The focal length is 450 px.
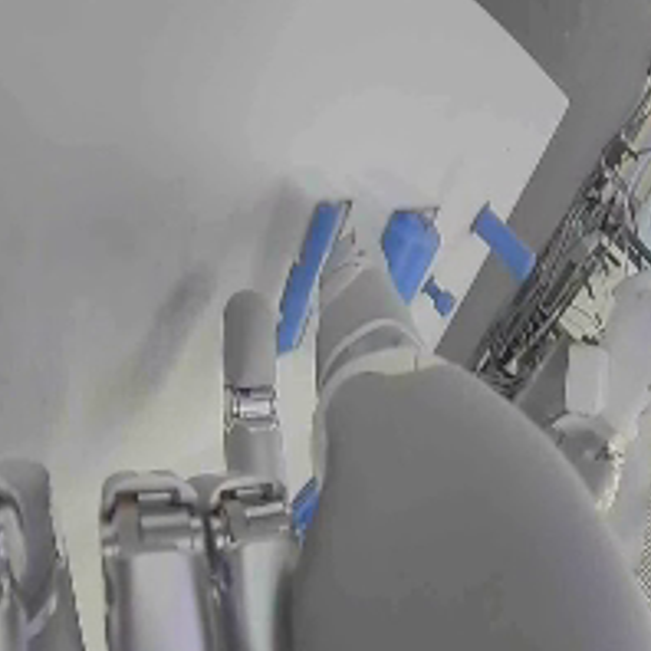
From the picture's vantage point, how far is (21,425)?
10.3 cm

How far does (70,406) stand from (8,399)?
0.79 inches

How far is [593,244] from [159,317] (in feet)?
2.755

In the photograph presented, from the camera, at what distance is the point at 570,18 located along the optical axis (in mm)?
231

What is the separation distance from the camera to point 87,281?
3.91 inches

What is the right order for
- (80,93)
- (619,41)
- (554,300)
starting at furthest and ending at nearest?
(554,300), (619,41), (80,93)

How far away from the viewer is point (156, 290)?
11.8cm

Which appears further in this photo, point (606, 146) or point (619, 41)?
point (606, 146)

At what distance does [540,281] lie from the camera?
0.721m

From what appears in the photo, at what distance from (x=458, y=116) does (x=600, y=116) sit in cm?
36.7

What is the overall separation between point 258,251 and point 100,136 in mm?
64

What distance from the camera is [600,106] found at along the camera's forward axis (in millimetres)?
411

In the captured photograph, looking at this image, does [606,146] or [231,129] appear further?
[606,146]

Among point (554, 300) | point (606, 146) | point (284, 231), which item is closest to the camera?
point (284, 231)

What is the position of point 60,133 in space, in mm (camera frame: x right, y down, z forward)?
(-51, -32, 77)

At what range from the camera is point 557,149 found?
1.234ft

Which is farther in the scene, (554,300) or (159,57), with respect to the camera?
(554,300)

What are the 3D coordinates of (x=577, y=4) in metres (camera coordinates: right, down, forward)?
(0.150, -0.165, 0.228)

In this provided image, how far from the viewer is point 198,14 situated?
0.086m

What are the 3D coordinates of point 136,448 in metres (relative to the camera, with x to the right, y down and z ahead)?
(-0.068, 0.033, 0.147)

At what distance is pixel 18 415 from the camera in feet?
0.329

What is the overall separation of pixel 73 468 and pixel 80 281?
5.8cm

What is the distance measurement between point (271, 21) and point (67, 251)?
0.063m
